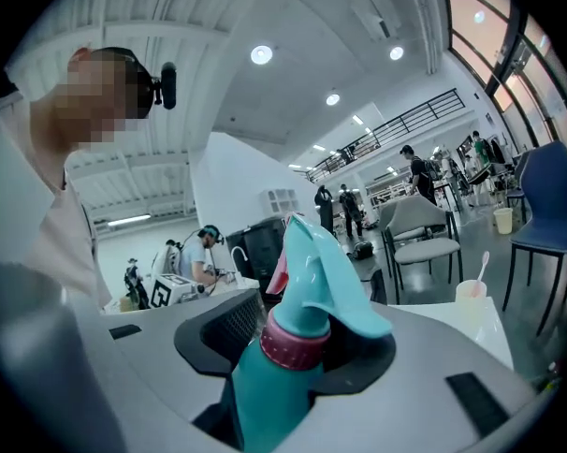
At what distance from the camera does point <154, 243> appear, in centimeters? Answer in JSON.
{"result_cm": 323.7}
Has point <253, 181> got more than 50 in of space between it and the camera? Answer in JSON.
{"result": true}
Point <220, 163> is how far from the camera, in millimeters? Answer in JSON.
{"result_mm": 2630}
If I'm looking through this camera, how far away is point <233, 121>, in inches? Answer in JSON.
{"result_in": 177.7}
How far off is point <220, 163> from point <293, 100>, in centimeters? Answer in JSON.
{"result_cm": 419.3}
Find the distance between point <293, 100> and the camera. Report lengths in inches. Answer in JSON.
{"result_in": 168.2}
